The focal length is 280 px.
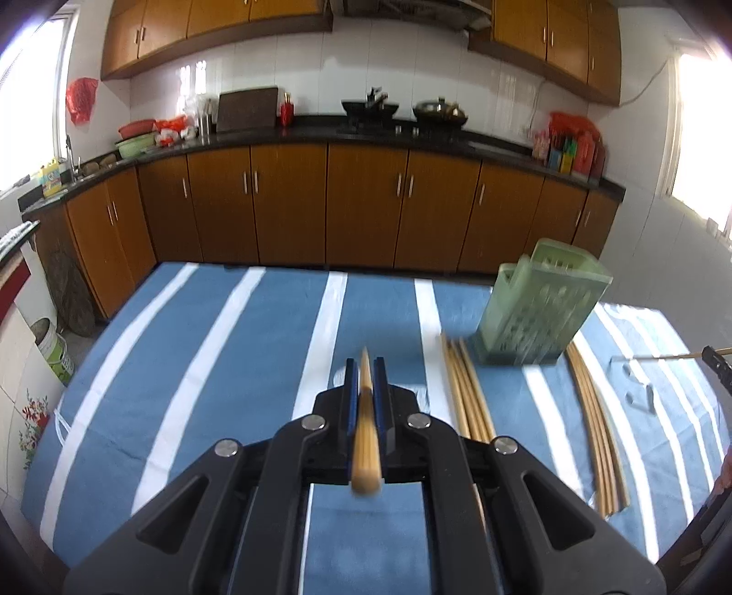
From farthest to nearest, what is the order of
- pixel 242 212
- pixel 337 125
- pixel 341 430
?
pixel 337 125 > pixel 242 212 > pixel 341 430

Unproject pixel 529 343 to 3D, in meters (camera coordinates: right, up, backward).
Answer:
(0.187, -0.052, -0.278)

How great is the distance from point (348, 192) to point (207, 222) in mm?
775

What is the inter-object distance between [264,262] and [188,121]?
1173 millimetres

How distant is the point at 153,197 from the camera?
1172 millimetres

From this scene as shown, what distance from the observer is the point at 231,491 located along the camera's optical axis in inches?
2.01

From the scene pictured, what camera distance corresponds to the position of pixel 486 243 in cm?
143.3

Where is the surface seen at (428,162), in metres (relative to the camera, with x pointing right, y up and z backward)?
(0.295, 0.629, -1.172)

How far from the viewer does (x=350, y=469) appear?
66mm

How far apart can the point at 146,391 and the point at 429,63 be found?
1.97 metres

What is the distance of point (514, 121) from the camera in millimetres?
1443

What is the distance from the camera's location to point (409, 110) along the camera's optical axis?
1.45 metres

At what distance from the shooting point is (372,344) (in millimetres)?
314

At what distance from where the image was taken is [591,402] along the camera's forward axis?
244mm

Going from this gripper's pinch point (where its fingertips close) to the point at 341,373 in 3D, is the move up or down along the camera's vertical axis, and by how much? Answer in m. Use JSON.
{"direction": "down", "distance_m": 0.041}

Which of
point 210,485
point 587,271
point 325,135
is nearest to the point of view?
point 210,485

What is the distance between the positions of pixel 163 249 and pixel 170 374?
1.58 m

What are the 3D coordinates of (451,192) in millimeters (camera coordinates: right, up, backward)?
(423, 519, -1260)

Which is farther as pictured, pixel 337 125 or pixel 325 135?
pixel 337 125

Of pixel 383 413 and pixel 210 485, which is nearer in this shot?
pixel 210 485

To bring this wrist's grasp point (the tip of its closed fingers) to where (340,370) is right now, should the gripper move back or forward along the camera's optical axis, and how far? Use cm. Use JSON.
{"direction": "forward", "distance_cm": 15.1}

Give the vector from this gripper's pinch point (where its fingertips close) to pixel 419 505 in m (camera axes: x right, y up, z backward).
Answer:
(0.043, -0.128, -0.043)

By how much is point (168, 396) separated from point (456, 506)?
0.29 m

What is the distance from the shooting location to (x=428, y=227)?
1.38 m

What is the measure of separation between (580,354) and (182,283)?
0.60m

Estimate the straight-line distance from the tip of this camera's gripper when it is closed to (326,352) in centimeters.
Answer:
17.5

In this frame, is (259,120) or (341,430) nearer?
(341,430)
